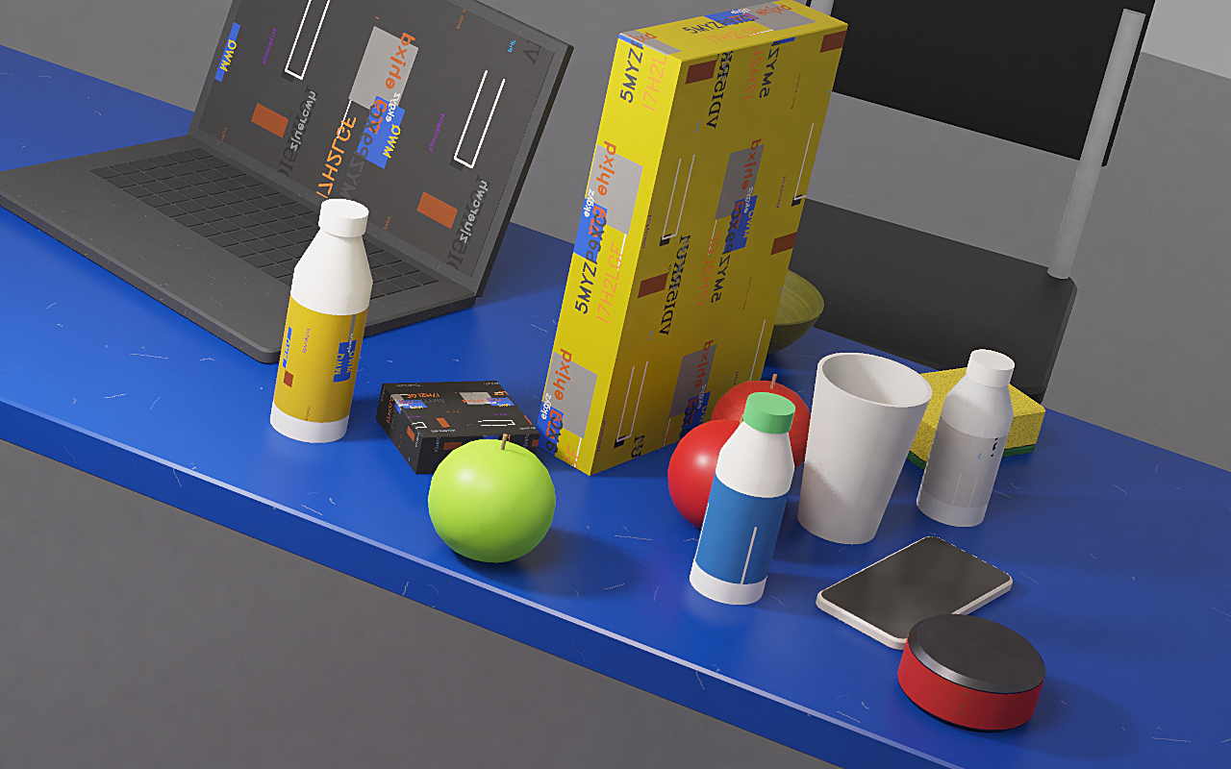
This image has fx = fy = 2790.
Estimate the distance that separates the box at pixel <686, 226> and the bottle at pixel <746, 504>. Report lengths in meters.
0.21 meters
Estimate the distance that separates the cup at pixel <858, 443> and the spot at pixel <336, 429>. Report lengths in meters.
0.34 meters
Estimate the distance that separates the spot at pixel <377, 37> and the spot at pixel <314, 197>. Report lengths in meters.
0.13 meters
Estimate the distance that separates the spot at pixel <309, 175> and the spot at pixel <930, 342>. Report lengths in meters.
1.32 meters
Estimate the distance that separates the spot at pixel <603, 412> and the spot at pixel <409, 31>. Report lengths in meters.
0.41 meters
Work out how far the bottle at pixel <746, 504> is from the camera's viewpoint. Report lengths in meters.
1.70 meters
